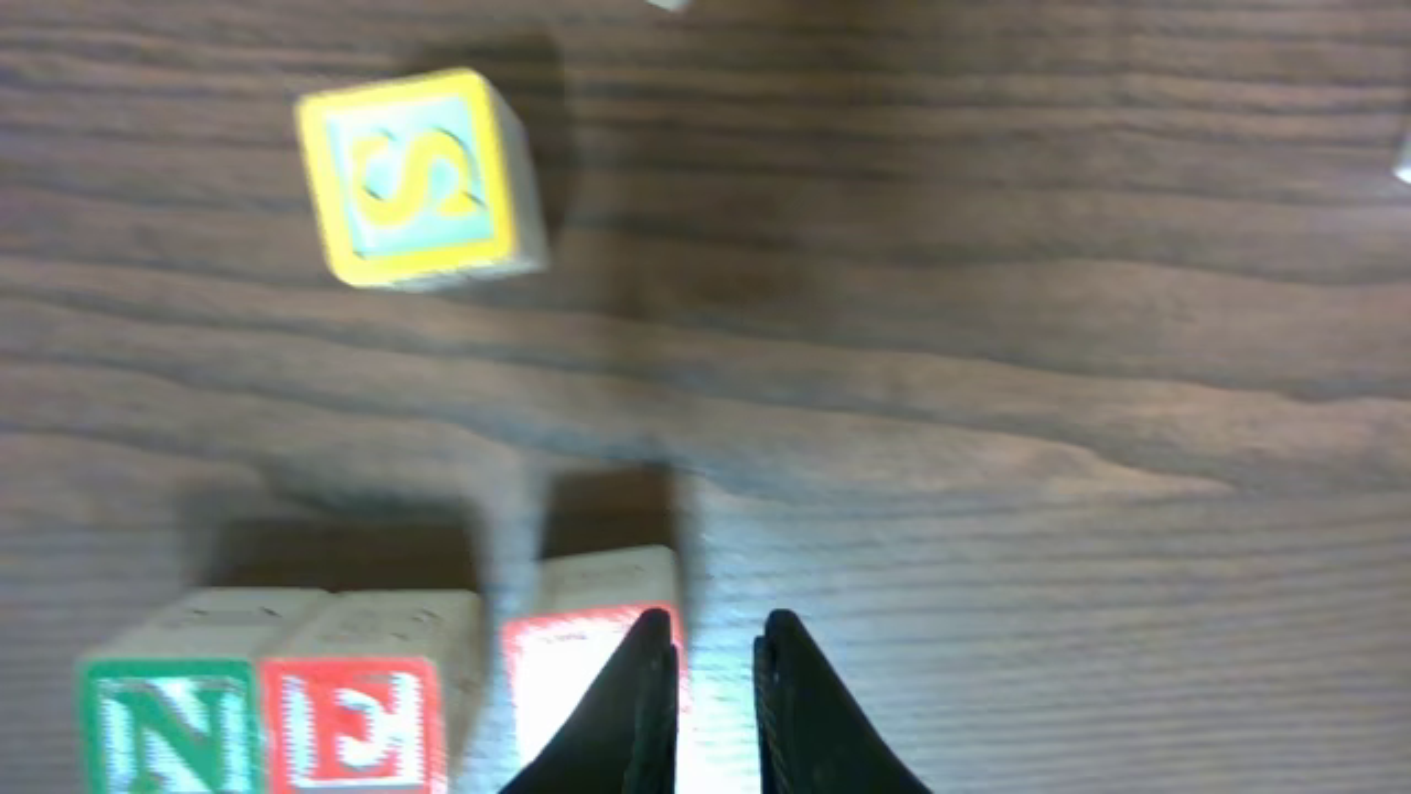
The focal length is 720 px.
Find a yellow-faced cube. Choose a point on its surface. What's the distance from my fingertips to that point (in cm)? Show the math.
Where the fingertips would meet: at (703, 651), depth ~ 9.5 cm
Yellow-faced cube: at (419, 166), depth ~ 11.4 cm
Ahead = object depth - fingertip depth = 11.4 - 9.5 = 1.9 cm
Right of the fingertips ~ -4.5 cm
Down from the fingertips ~ -7.1 cm
Distance = sqrt(ahead**2 + right**2 + down**2) = sqrt(1.9**2 + (-4.5)**2 + (-7.1)**2) = 8.6 cm
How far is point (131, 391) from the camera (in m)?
0.144
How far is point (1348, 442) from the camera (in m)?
0.161
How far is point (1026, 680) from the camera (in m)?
0.163
